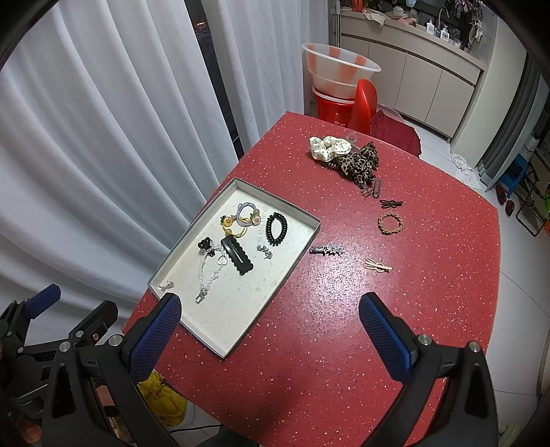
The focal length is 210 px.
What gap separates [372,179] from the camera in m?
0.42

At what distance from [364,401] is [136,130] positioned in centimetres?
71.3

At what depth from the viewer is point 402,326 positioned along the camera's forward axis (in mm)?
75

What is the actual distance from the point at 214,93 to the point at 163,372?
2.289 ft

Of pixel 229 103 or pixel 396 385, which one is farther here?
pixel 229 103

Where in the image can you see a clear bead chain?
[210,275]

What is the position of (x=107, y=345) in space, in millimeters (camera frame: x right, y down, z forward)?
(-67, 46, 59)

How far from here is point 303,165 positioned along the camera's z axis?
480 mm

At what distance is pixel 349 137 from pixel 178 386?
2.240 feet

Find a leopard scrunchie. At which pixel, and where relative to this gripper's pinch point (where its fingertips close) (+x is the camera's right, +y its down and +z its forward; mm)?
(359,163), offset (200, -194, 295)

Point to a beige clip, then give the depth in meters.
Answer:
[377, 265], 0.351 meters

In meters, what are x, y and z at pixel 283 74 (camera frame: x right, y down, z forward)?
(0.066, -0.733, 0.768)

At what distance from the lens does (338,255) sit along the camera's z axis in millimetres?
374

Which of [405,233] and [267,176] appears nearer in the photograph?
[405,233]

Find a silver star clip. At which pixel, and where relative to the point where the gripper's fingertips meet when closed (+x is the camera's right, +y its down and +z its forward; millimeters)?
(327, 250), offset (103, -7, 244)

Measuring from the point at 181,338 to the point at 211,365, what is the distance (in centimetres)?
7.7

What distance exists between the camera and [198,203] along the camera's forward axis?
66.8cm

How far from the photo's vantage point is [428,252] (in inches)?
13.68

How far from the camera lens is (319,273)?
0.36 m

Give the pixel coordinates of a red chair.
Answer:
(364, 103)

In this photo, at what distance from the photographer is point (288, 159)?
49.4cm

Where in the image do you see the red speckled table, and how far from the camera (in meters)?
(327, 327), 0.321 meters
